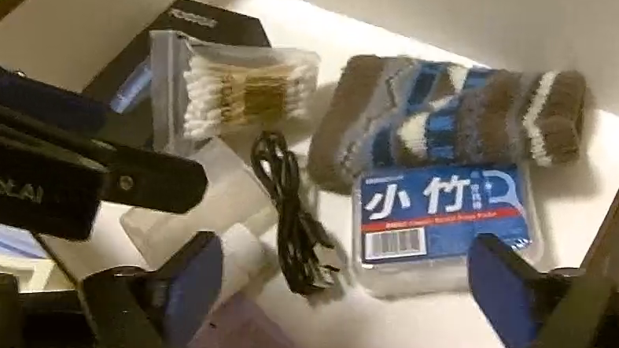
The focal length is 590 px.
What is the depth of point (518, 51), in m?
0.33
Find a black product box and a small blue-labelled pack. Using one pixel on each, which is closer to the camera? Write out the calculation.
Black product box: at (121, 86), depth ≈ 34.2 cm
Small blue-labelled pack: at (418, 220), depth ≈ 26.1 cm
Compare the depths: 26.1 < 34.2
Closer: small blue-labelled pack
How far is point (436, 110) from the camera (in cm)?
28.1
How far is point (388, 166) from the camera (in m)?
0.28
